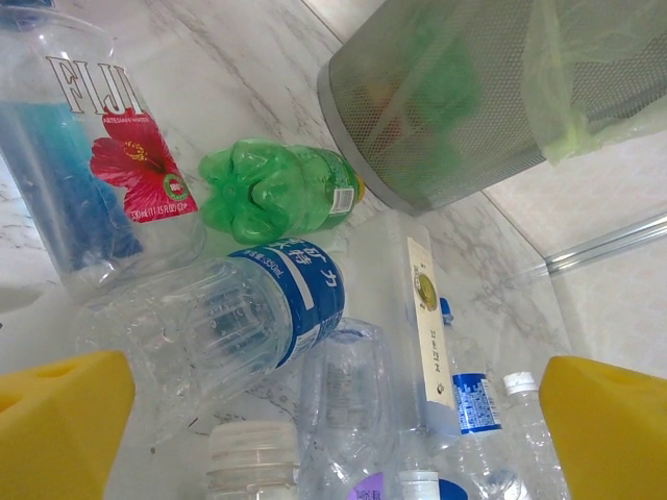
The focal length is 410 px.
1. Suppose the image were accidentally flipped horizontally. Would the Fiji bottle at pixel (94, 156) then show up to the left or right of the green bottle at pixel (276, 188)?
right
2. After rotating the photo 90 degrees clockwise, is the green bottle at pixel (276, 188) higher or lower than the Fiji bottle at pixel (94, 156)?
lower
